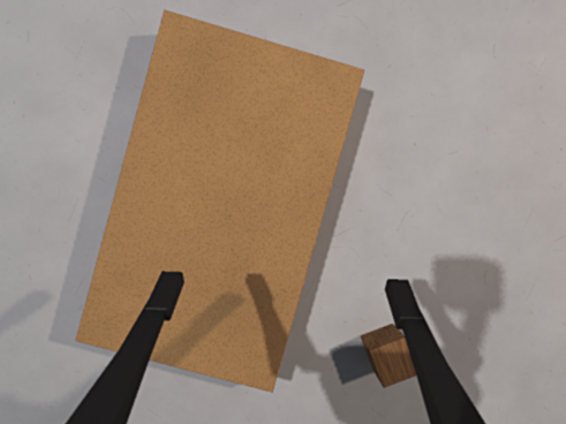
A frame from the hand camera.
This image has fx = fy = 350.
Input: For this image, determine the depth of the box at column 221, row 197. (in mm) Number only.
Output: 242
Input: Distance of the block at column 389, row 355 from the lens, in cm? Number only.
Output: 25.6
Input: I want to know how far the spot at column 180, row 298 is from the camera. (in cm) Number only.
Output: 24.3
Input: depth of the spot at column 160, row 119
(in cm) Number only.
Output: 23.9
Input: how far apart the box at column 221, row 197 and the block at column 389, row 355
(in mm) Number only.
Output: 166
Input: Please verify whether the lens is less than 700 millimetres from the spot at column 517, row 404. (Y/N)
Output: Y
